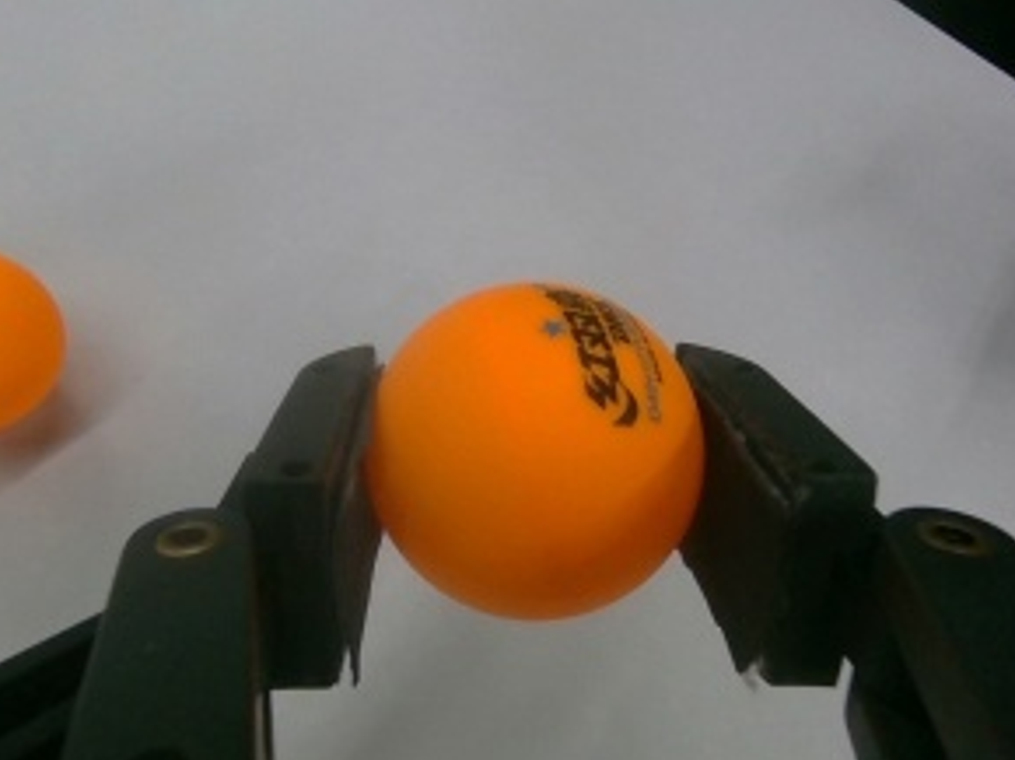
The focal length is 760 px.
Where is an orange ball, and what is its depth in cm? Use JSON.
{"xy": [537, 443], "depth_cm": 6.6}
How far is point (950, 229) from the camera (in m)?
0.308
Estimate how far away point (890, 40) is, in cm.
37.9
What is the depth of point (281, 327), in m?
0.206
